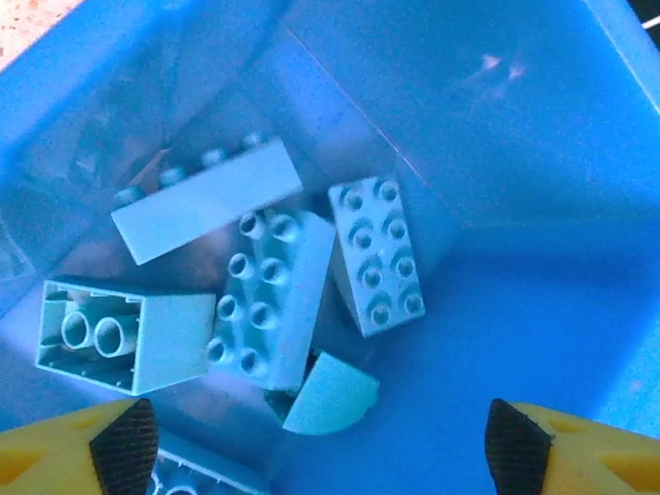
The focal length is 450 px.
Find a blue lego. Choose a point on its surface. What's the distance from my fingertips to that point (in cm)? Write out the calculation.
Where the fingertips would meet: at (321, 424), depth ~ 9.3 cm
Blue lego: at (132, 340), depth ~ 14.8 cm
Forward = object depth - fingertip depth = 14.8 - 9.3 = 5.5 cm
Right of the fingertips ~ -6.2 cm
Down from the fingertips ~ -0.7 cm
Total distance = sqrt(forward**2 + right**2 + down**2) = sqrt(5.5**2 + (-6.2)**2 + (-0.7)**2) = 8.3 cm
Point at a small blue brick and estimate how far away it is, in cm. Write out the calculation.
Location: (190, 207)
Opposite edges: (120, 233), (288, 155)
Size in the image = sqrt((288 - 120)**2 + (233 - 155)**2) = 185 px
Actual size ~ 6.2 cm
Distance from the camera = focal length * actual size / size in the image = 450 * 6.2 / 185 = 15.1 cm
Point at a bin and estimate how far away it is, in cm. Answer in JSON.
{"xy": [520, 106], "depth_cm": 14.1}
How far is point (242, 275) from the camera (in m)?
0.163
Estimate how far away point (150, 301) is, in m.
0.143
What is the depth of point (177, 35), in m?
0.091
